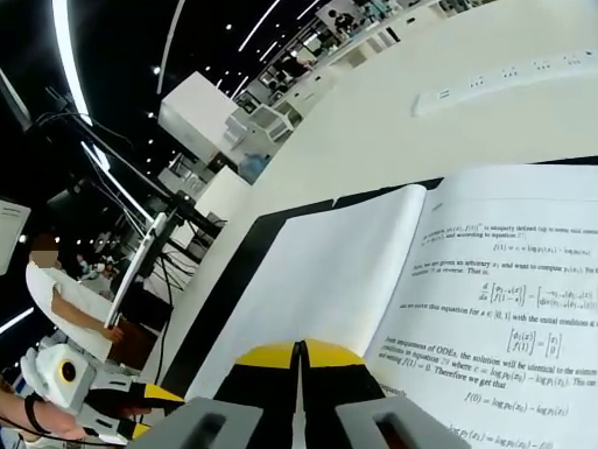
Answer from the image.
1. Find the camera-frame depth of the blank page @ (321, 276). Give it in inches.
The blank page @ (321, 276) sits about 6.7 in away.
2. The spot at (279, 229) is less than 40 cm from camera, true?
Yes.
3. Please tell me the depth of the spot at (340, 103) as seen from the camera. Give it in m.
Approximately 0.508 m.
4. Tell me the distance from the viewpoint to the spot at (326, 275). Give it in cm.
Roughly 16.7 cm from the viewpoint.
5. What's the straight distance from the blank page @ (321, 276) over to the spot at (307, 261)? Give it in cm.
Around 3.2 cm, point to point.
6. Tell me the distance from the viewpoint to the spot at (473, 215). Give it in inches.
About 3.9 in.
